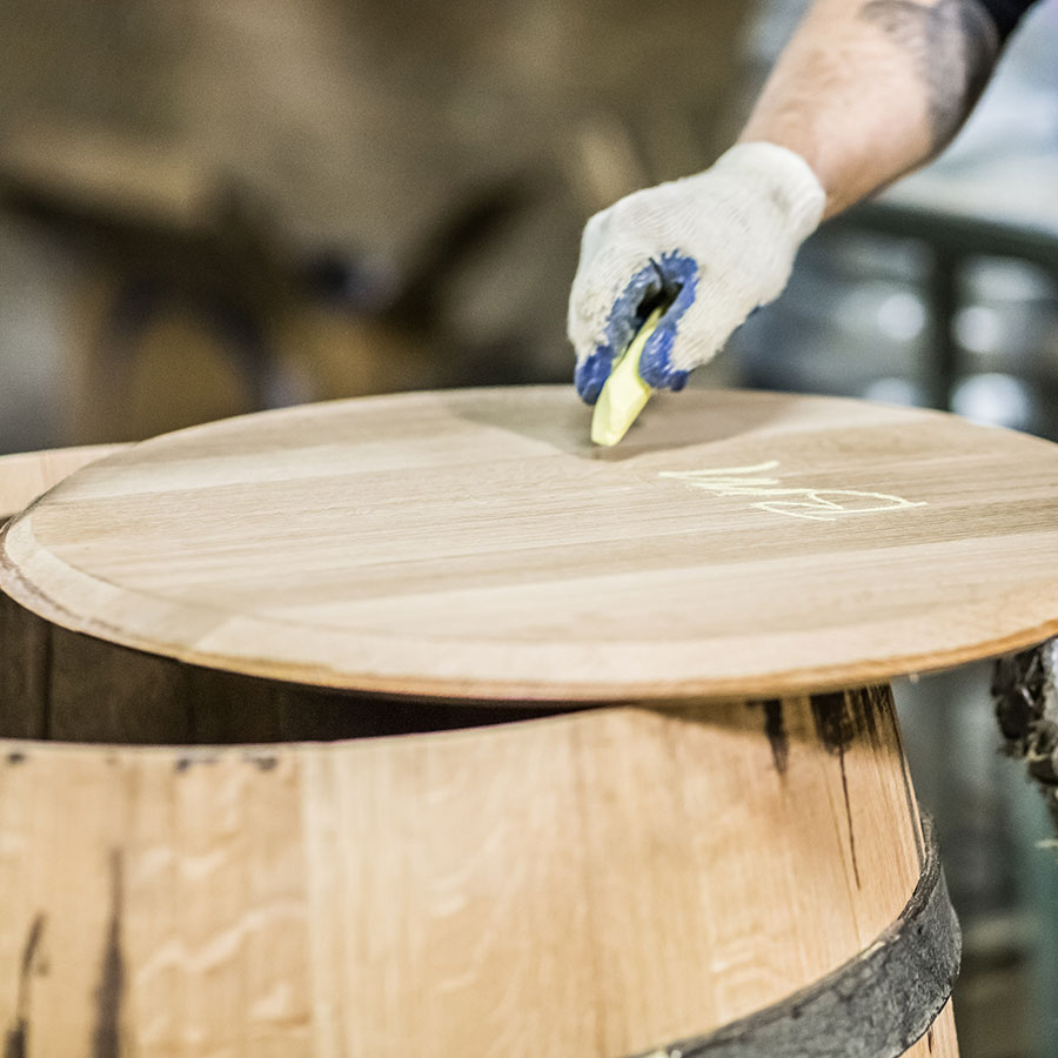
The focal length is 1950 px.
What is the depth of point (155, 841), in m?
0.691
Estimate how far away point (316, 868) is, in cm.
69.6
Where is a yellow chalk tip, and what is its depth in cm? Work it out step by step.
Position in the image: (623, 390)
Edges: (603, 443), (655, 309)
Size in pixels = √((655 − 603)² + (443 − 309)²) = 144 px
Real size ≈ 7.0 cm
Distance = focal length × real size / size in pixels = 1950 × 7.0 / 144 = 94.8 cm
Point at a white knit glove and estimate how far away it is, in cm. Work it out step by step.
Position in the image: (689, 261)
Edges: (576, 369), (807, 162)
Size in pixels = √((807 − 576)² + (369 − 162)²) = 310 px
Real size ≈ 16.0 cm
Distance = focal length × real size / size in pixels = 1950 × 16.0 / 310 = 100.6 cm
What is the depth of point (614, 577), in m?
0.770
